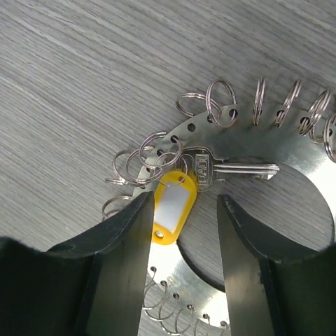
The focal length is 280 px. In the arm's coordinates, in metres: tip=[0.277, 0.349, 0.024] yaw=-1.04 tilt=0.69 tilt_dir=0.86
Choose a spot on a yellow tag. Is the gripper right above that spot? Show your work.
Yellow tag: at (173, 213)
Spot straight below the gripper: (185, 199)
Offset right in the image ≈ -0.006 m
Offset up in the image ≈ -0.009 m
Image right, in the arm's axes = (cos(yaw), sin(yaw)) = (cos(-1.04), sin(-1.04)) = (0.506, -0.862)
Image up, in the arm's axes = (-sin(yaw), cos(yaw)) = (0.862, 0.506)
Move = offset right × image right + offset up × image up = -0.006 × (0.506, -0.862) + (-0.009) × (0.862, 0.506) = (-0.011, 0.001) m
Goal = tip + move = (0.277, 0.349) + (-0.011, 0.001) = (0.266, 0.350) m
Distance to move = √((-0.011)² + 0.001²) = 0.011 m
Lined up (within 0.02 m)? 0.011 < 0.02, so yes
